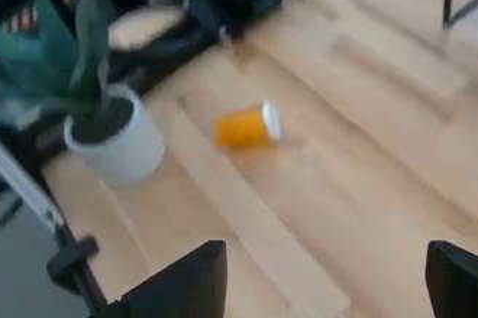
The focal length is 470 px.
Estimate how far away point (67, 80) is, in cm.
45.1
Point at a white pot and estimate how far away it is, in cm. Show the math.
Pixel: (125, 158)
Edge pixels: (85, 161), (151, 118)
Span in pixels = √((151 - 85)² + (161 - 118)²) = 79 px
Physical span ≈ 8.9 cm
Distance = focal length · physical span / span in pixels = 470 · 8.9 / 79 = 52.9 cm
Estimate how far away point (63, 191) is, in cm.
59.6
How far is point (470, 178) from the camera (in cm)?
47.5
